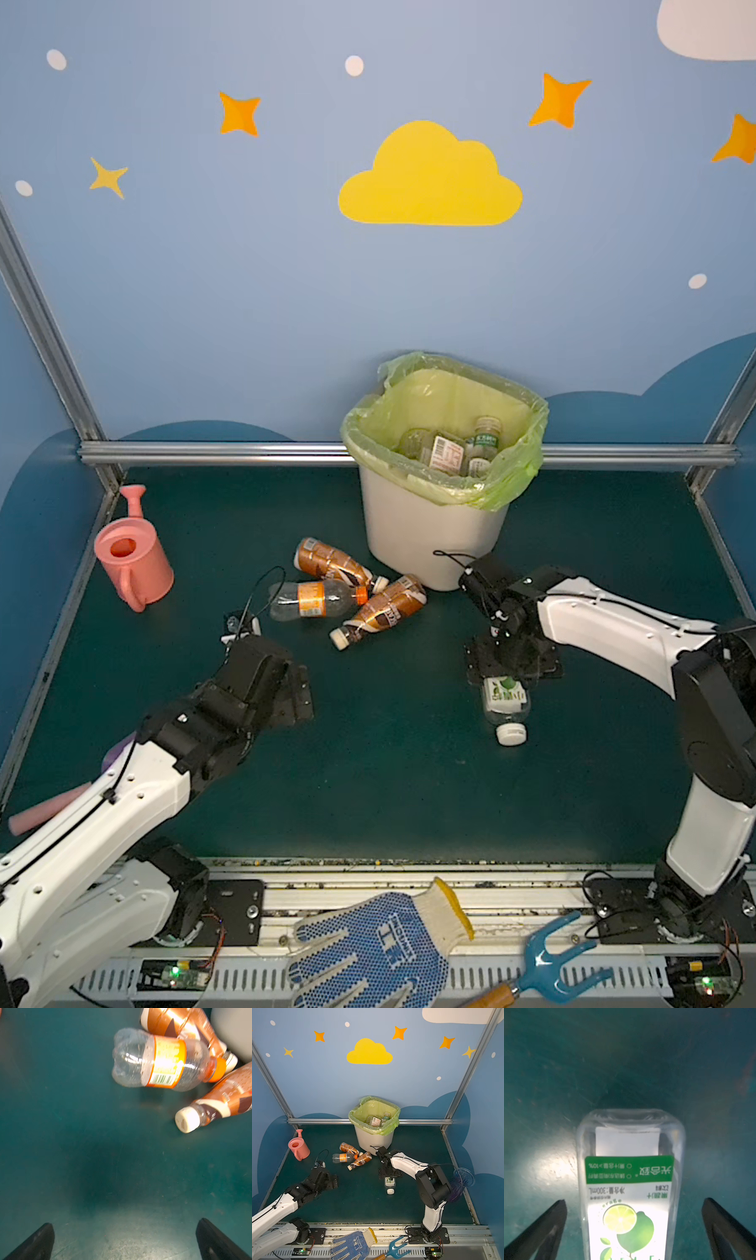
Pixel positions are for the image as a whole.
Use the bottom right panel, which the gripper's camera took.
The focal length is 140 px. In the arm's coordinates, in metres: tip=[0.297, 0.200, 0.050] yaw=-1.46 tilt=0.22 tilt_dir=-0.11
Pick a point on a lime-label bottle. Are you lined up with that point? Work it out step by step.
Lime-label bottle: pixel (630, 1184)
Where the gripper would land: (629, 1207)
Offset right in the picture ≈ 0.001 m
Offset up in the picture ≈ 0.018 m
Picture right, in the arm's axes = (cos(yaw), sin(yaw)) = (cos(-1.46), sin(-1.46)) = (0.111, -0.994)
Picture up, in the arm's axes = (-sin(yaw), cos(yaw)) = (0.994, 0.111)
Move = offset right · picture right + offset up · picture up = 0.001 · (0.111, -0.994) + 0.018 · (0.994, 0.111) = (0.018, 0.001) m
Target = tip + move = (0.297, 0.200) + (0.018, 0.001) = (0.315, 0.201) m
Length of the move = √(0.018² + 0.001²) = 0.018 m
Lined up (within 0.02 m)? 0.018 < 0.02, so yes
